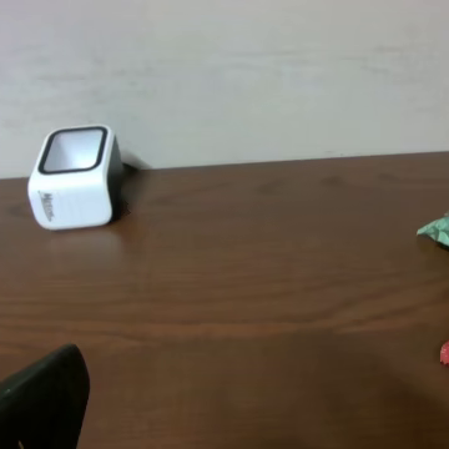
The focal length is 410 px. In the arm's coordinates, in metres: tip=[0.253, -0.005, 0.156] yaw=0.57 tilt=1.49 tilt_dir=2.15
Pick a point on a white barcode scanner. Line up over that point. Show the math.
White barcode scanner: pixel (76, 175)
Going straight down, the gripper lands: below the picture
Gap right in the picture ≈ -0.223 m
Gap up in the picture ≈ 0.336 m
Picture right, in the arm's axes = (cos(yaw), sin(yaw)) = (cos(0.57), sin(0.57)) = (0.842, 0.540)
Picture up, in the arm's axes = (-sin(yaw), cos(yaw)) = (-0.540, 0.842)
Move = gap right × picture right + gap up × picture up = -0.223 × (0.842, 0.540) + 0.336 × (-0.540, 0.842) = (-0.369, 0.162) m
Goal = tip + move = (0.253, -0.005) + (-0.369, 0.162) = (-0.116, 0.157) m
Length of the move = √((-0.369)² + 0.162²) = 0.403 m
Lined up already (within 0.02 m)? 0.403 ≥ 0.02, so no
